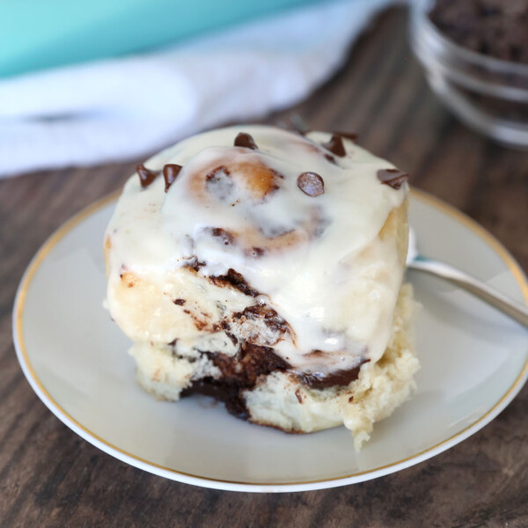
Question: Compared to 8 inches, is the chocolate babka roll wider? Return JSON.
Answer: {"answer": false}

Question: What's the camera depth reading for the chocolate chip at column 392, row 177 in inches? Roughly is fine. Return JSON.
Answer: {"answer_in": 12}

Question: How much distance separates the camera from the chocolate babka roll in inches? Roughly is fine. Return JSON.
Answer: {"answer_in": 11}

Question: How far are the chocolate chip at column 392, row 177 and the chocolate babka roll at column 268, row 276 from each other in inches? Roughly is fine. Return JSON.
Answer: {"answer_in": 2}

